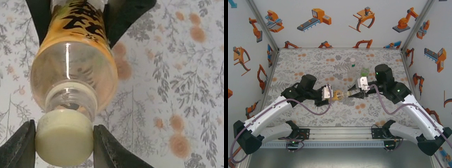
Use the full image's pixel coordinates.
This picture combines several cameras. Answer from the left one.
the spot at [27, 113] camera distance: 44 cm.
distance camera to the pale yellow cap seen at [64, 138]: 14 cm.
the bottle seen at [74, 65] compared to the spot at [55, 125], nearer: The spot at [55, 125].
depth reading for the spot at [54, 66]: 18 cm.
the spot at [90, 141] observed depth: 14 cm.
line length the pale yellow cap seen at [64, 138] to the bottle seen at [74, 65]: 5 cm.
distance the spot at [185, 28] to the spot at [154, 65]: 14 cm.
distance from camera to the spot at [154, 65]: 58 cm.
